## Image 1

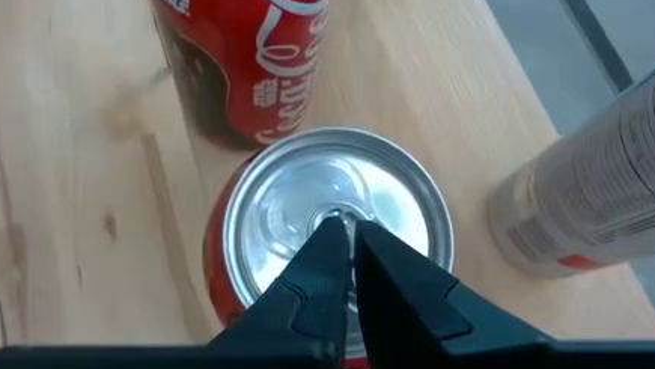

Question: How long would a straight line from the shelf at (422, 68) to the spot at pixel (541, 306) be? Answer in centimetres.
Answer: 14.0 centimetres

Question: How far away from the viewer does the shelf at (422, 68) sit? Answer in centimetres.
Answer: 28.0 centimetres

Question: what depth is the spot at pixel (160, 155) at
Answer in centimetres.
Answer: 39.4 centimetres

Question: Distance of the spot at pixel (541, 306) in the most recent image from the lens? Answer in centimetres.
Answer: 24.0 centimetres

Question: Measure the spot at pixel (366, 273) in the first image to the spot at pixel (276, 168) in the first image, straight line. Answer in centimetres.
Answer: 4.2 centimetres

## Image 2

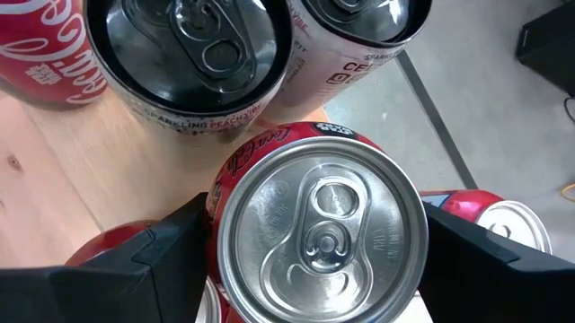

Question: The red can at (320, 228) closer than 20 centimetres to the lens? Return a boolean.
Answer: true

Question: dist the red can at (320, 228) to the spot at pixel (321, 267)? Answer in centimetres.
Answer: 1.0 centimetres

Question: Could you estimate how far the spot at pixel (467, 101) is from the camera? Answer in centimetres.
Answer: 163.6 centimetres

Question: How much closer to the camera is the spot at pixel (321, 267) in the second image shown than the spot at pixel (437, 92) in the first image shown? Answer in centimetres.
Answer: 20.3 centimetres

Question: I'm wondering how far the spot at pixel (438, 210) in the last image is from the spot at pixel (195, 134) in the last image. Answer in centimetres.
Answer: 7.8 centimetres

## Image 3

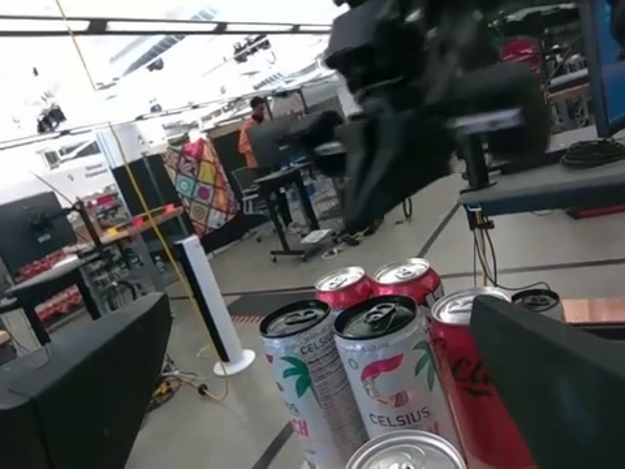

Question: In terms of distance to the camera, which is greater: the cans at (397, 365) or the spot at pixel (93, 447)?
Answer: the cans at (397, 365)

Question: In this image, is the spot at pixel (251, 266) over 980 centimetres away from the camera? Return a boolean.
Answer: false

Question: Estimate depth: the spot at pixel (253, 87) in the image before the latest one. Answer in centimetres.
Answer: 8.3 centimetres

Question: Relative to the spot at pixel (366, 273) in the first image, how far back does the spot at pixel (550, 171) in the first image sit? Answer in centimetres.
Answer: 10.5 centimetres

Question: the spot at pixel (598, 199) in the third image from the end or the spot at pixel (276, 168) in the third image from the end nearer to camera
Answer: the spot at pixel (276, 168) in the third image from the end

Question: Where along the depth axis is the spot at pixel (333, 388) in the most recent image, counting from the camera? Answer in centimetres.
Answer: 28.9 centimetres

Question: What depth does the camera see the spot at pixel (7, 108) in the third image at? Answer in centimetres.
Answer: 406.0 centimetres

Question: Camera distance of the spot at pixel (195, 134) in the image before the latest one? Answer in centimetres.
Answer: 8.8 centimetres

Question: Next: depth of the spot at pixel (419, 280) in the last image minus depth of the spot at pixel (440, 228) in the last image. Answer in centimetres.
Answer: -357.9 centimetres

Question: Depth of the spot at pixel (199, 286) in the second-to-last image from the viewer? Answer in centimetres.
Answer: 8.4 centimetres

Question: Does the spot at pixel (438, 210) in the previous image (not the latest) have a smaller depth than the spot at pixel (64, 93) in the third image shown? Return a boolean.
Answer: true

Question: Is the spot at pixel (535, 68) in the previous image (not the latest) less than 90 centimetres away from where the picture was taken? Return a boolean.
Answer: false

